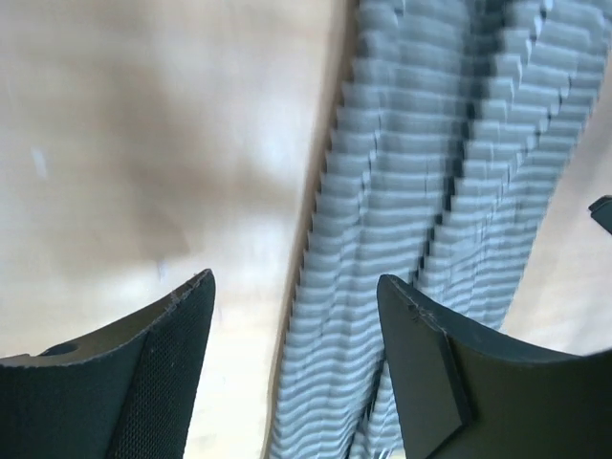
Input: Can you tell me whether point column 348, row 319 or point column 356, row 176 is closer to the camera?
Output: Point column 356, row 176
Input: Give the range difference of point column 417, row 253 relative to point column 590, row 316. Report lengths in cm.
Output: Approx. -18 centimetres
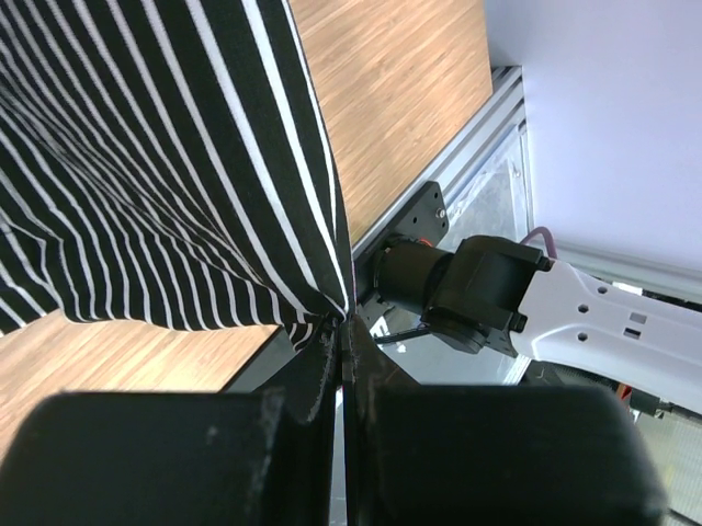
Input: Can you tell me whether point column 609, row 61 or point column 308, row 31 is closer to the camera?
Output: Point column 308, row 31
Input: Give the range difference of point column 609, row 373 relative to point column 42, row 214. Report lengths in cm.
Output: Approx. 7 centimetres
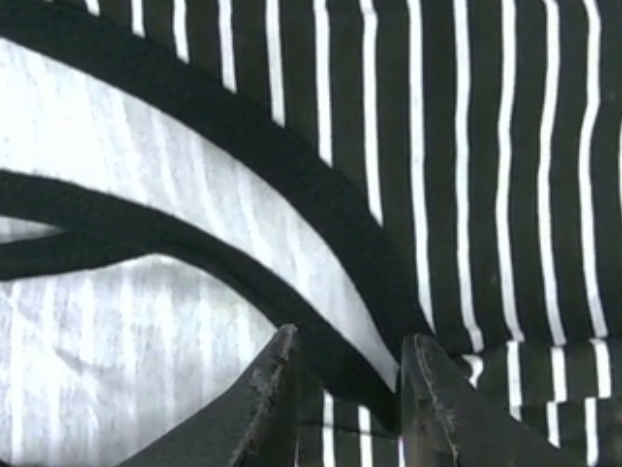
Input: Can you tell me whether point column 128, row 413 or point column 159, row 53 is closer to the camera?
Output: Point column 159, row 53
